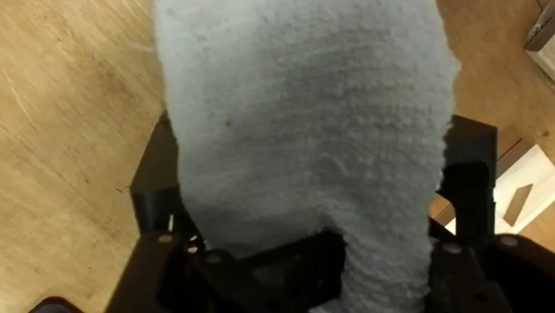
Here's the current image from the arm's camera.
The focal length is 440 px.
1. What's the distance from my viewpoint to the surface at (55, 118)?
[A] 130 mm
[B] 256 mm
[B]
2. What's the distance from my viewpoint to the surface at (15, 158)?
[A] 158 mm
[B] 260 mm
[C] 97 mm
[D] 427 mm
[B]
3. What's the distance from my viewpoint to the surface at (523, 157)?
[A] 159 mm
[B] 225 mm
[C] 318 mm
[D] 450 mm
[C]
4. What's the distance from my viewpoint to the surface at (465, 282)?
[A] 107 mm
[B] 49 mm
[A]
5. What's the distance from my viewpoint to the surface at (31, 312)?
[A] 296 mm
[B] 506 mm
[A]
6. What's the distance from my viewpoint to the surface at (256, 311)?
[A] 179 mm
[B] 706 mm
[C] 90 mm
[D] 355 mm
[C]
